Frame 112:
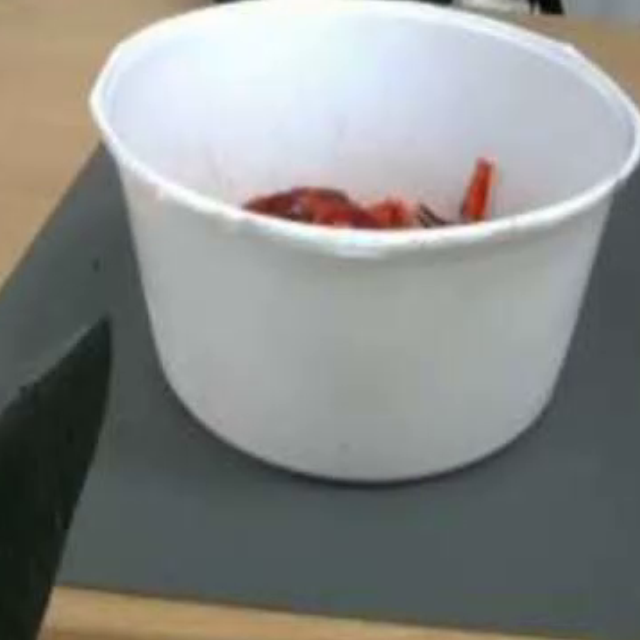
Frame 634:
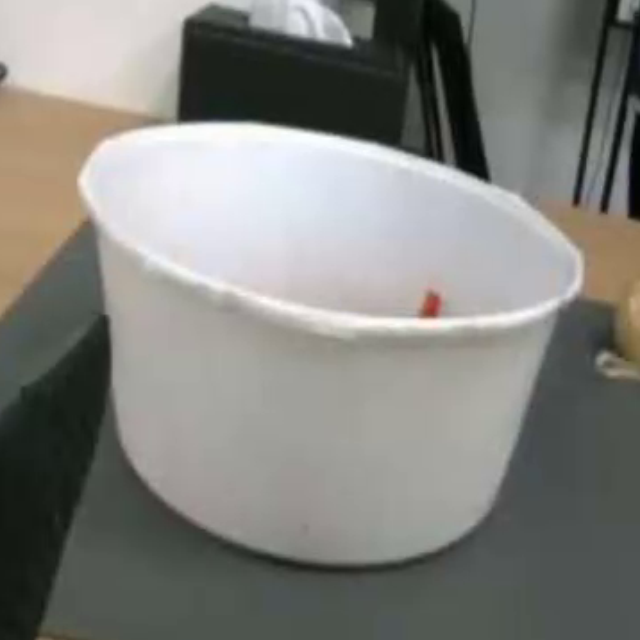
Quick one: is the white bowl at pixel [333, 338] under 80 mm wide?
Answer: no
